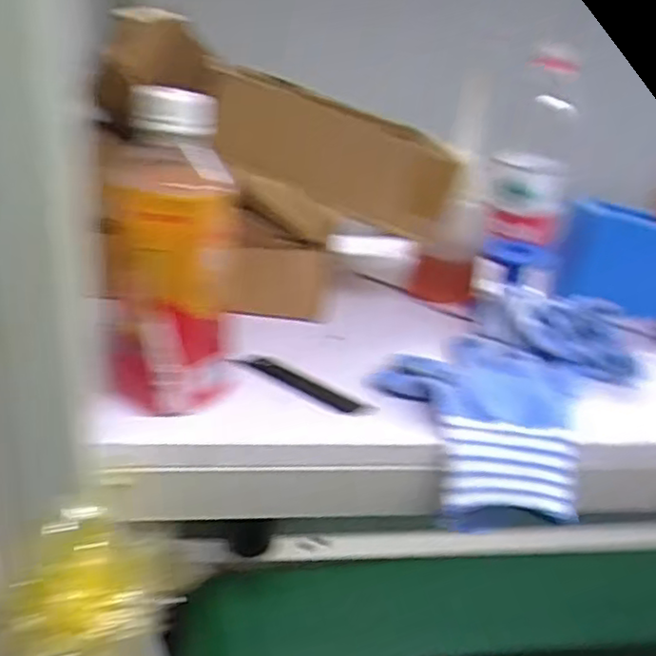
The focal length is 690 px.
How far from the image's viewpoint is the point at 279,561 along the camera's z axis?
1029mm

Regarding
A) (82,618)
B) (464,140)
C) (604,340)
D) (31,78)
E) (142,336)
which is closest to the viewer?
(31,78)

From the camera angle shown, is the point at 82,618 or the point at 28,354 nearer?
the point at 28,354

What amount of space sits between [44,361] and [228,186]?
14.6cm

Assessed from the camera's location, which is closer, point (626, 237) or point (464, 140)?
point (464, 140)

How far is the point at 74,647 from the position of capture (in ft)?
1.158

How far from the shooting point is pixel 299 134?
73.4cm

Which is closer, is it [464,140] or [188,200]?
[188,200]

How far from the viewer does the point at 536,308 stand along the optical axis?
0.559 m

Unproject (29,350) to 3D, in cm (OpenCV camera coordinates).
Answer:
(-13.7, 1.0, 31.9)

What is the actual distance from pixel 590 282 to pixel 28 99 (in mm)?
1069

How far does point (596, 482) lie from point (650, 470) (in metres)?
0.150

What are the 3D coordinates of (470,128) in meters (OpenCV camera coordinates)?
(0.130, -0.182, 0.633)

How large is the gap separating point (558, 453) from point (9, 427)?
314mm

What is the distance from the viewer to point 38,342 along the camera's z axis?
0.317m

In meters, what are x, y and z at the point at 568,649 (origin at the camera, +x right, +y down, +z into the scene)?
(0.445, 0.597, 1.282)

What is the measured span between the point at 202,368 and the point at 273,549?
26.61 inches

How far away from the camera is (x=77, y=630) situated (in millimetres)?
354

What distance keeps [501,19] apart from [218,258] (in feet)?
1.168

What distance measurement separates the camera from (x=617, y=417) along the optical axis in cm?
105.3

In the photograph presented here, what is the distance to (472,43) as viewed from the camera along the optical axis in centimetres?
62.3

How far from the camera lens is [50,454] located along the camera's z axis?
0.340 meters

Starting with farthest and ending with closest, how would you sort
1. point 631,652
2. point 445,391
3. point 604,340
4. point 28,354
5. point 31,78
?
point 631,652, point 604,340, point 445,391, point 28,354, point 31,78
